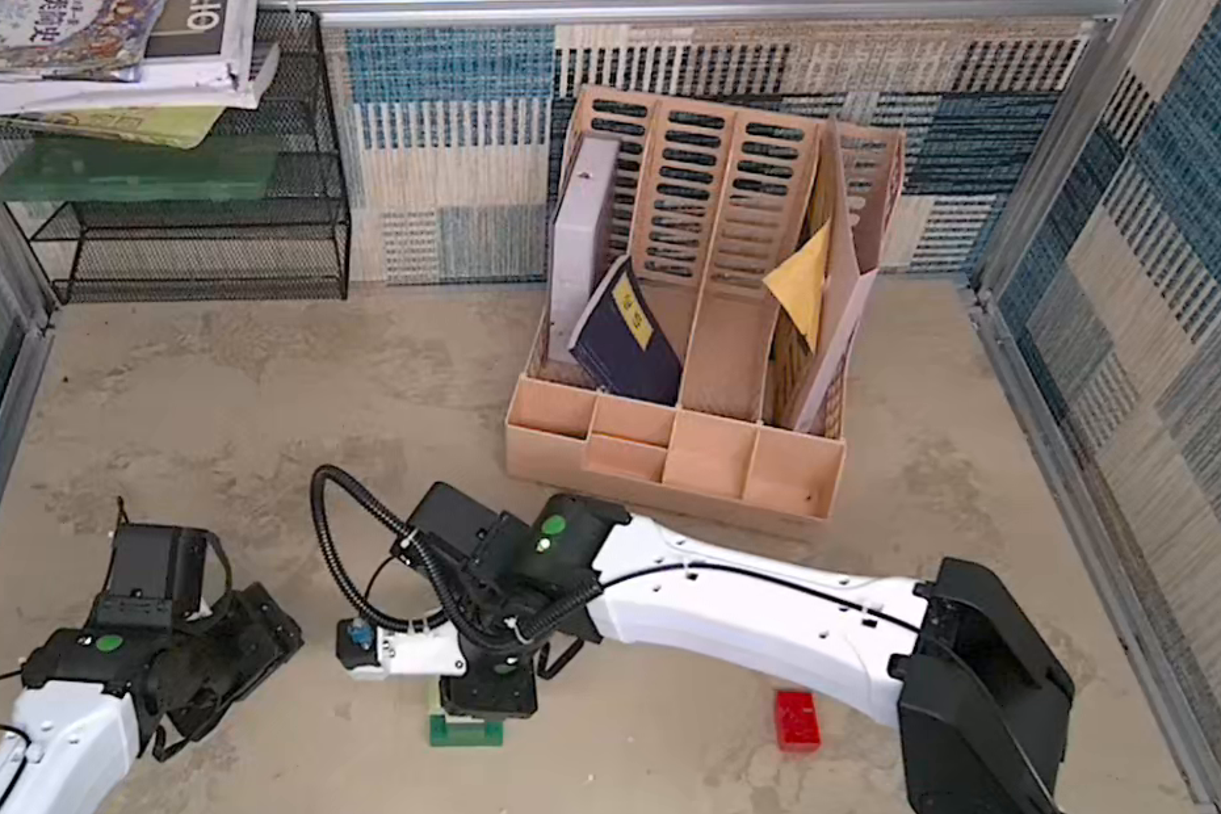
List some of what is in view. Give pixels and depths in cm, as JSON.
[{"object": "yellow envelope", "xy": [798, 285], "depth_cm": 88.0}, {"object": "white book in organizer", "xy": [582, 221], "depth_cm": 99.2}, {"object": "pale pink folder in organizer", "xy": [819, 410], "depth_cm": 95.2}, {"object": "pink desk file organizer", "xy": [713, 272], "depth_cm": 118.0}, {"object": "dark purple book", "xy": [621, 340], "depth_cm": 104.3}, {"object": "black wire shelf rack", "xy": [254, 198], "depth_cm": 95.2}]
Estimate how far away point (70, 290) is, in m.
1.131
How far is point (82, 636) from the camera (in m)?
0.614
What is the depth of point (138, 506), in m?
1.044
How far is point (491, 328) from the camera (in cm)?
119.3
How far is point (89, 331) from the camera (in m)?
1.196
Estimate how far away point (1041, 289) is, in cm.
117.1
